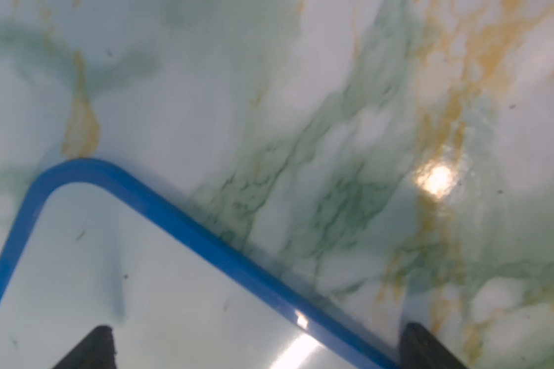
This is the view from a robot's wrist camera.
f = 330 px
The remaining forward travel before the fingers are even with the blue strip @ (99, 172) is 2 cm.
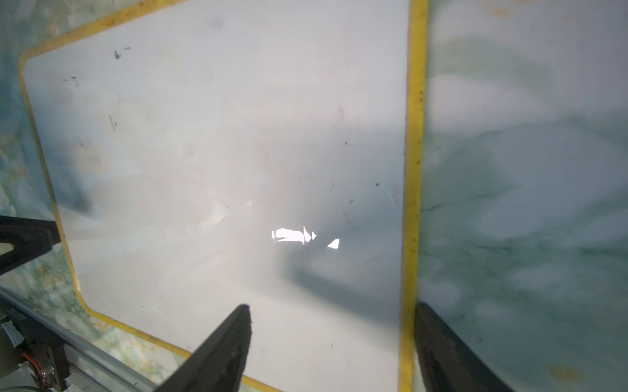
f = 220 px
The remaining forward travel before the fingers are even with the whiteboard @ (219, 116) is 6 cm.
